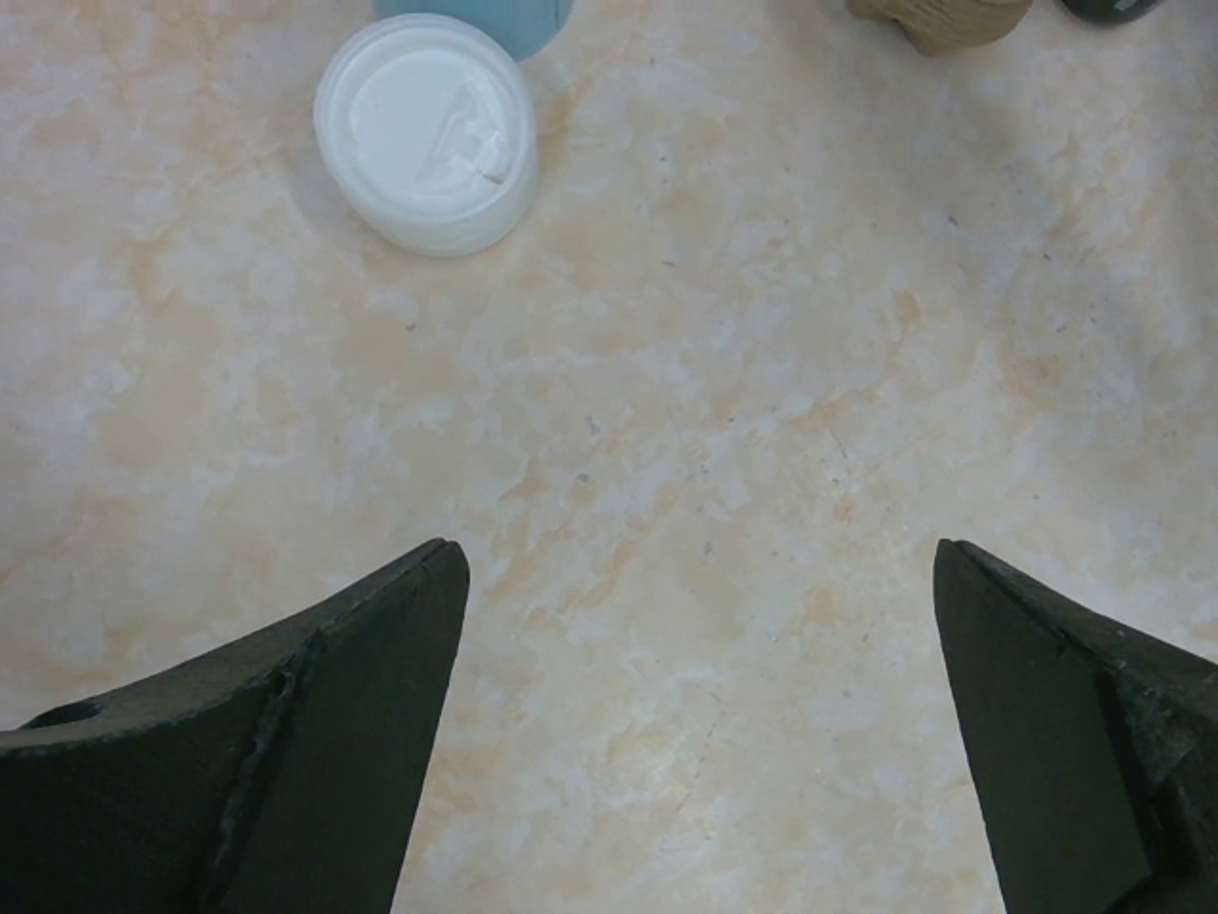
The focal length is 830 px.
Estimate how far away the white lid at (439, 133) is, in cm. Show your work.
Real size ~ 9.1 cm
Endpoints: (322, 155), (533, 116)
Size in the image = sqrt((533 - 322)**2 + (155 - 116)**2) = 215 px
Distance from the camera = focal length * real size / size in the image = 830 * 9.1 / 215 = 35.1 cm
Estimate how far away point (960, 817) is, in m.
0.40
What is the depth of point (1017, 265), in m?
0.45
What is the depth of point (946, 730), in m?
0.41
